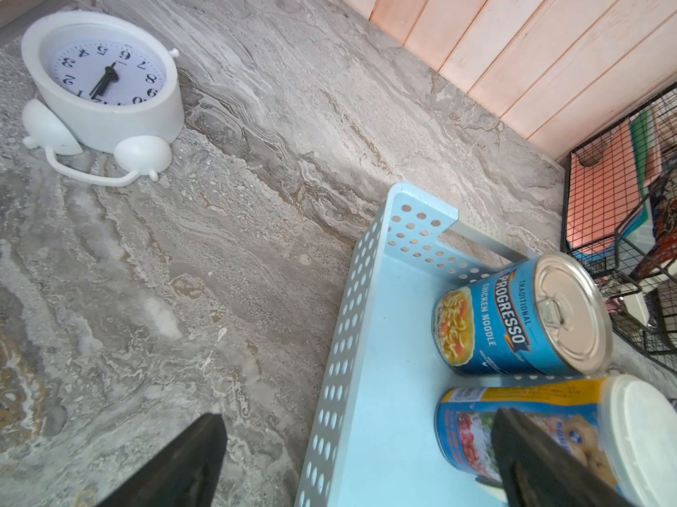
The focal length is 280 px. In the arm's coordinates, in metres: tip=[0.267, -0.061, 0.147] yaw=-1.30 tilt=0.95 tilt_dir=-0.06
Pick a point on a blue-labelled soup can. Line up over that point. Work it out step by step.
Blue-labelled soup can: at (525, 321)
Where the gripper would land: (284, 402)
Gap right in the picture ≈ 0.140 m
Gap up in the picture ≈ 0.048 m
Picture right, in the arm's axes = (cos(yaw), sin(yaw)) = (cos(-1.30), sin(-1.30)) = (0.267, -0.964)
Picture up, in the arm's axes = (-sin(yaw), cos(yaw)) = (0.964, 0.267)
Move = gap right · picture right + gap up · picture up = 0.140 · (0.267, -0.964) + 0.048 · (0.964, 0.267) = (0.084, -0.122) m
New position = tip + move = (0.267, -0.061) + (0.084, -0.122) = (0.351, -0.183) m
Distance to move = √(0.084² + (-0.122)²) = 0.148 m
Lined up already (within 0.02 m)? 0.148 ≥ 0.02, so no
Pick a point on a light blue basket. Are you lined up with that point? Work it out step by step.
Light blue basket: at (373, 458)
Where the gripper would land: (284, 402)
Gap right in the picture ≈ 0.072 m
Gap up in the picture ≈ -0.038 m
Picture right, in the arm's axes = (cos(yaw), sin(yaw)) = (cos(-1.30), sin(-1.30)) = (0.267, -0.964)
Picture up, in the arm's axes = (-sin(yaw), cos(yaw)) = (0.964, 0.267)
Move = gap right · picture right + gap up · picture up = 0.072 · (0.267, -0.964) + (-0.038) · (0.964, 0.267) = (-0.017, -0.080) m
New position = tip + move = (0.267, -0.061) + (-0.017, -0.080) = (0.250, -0.141) m
Distance to move = √((-0.017)² + (-0.080)²) = 0.082 m
Lined up (within 0.02 m)? 0.082 ≥ 0.02, so no
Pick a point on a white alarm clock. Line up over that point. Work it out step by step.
White alarm clock: at (102, 69)
Where the gripper would land: (284, 402)
Gap right in the picture ≈ -0.158 m
Gap up in the picture ≈ 0.210 m
Picture right, in the arm's axes = (cos(yaw), sin(yaw)) = (cos(-1.30), sin(-1.30)) = (0.267, -0.964)
Picture up, in the arm's axes = (-sin(yaw), cos(yaw)) = (0.964, 0.267)
Move = gap right · picture right + gap up · picture up = -0.158 · (0.267, -0.964) + 0.210 · (0.964, 0.267) = (0.160, 0.208) m
New position = tip + move = (0.267, -0.061) + (0.160, 0.208) = (0.427, 0.147) m
Distance to move = √(0.160² + 0.208²) = 0.262 m
Lined up already (within 0.02 m)? 0.262 ≥ 0.02, so no
